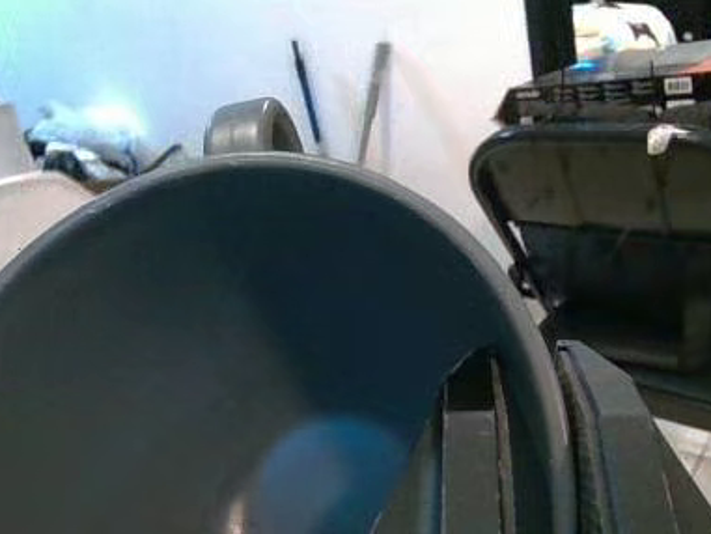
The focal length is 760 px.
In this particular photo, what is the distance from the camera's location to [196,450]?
0.453 ft

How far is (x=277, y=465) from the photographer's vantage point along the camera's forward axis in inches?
5.56

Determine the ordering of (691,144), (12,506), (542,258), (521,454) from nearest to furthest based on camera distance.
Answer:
(521,454) → (12,506) → (691,144) → (542,258)

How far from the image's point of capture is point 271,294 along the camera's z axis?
12.6 cm

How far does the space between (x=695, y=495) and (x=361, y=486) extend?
0.075m

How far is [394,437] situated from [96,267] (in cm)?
5.6

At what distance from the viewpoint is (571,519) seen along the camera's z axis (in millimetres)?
74

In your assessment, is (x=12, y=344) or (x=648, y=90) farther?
(x=648, y=90)

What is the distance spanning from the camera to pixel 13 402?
11.5 centimetres

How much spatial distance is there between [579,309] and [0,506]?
3.083 feet

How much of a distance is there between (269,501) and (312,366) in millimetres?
27

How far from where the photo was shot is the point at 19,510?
117mm

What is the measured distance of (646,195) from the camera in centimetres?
78.3

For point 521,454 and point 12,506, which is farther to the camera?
point 12,506

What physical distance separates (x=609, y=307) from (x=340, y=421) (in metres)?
0.873

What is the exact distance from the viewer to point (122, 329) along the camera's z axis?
0.406 feet

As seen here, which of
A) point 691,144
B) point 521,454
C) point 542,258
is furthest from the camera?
point 542,258

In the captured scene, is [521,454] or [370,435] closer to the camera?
[521,454]

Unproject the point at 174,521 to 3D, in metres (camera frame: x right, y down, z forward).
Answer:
(-0.031, 0.044, 0.135)

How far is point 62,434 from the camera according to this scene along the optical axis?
4.85 inches

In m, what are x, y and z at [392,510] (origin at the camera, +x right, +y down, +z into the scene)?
(0.004, 0.024, 0.074)

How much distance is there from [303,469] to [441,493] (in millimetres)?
73

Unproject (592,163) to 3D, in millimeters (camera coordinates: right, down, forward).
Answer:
(257, -113, 806)
